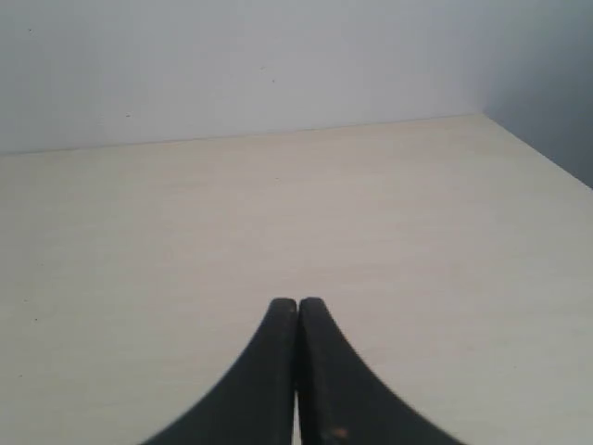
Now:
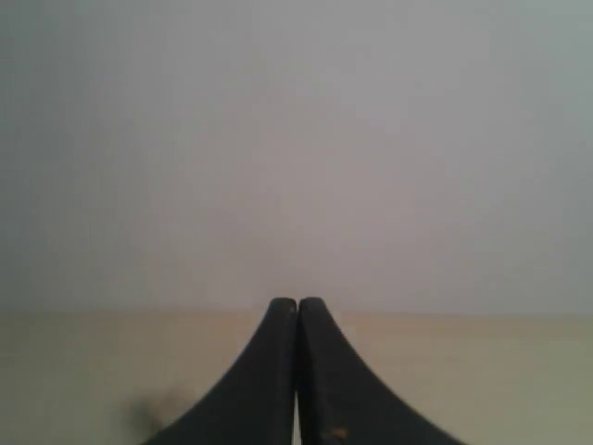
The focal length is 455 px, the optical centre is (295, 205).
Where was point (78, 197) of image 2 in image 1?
out of view
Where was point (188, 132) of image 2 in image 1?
out of view
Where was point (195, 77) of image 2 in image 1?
out of view
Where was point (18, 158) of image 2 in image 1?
out of view
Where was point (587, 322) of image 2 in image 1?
[344, 126]
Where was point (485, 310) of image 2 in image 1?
[258, 129]
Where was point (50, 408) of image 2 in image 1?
out of view
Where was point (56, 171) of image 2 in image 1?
out of view
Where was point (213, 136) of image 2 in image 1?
out of view
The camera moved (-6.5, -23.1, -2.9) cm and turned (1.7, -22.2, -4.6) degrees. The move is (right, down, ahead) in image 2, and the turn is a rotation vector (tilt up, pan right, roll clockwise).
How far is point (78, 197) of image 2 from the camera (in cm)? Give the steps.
Same point in image 1: out of view, so can't triangulate
Depth by eye ≈ 65.1 cm
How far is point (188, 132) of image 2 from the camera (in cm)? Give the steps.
Same point in image 1: out of view, so can't triangulate
Depth by eye ≈ 57.8 cm
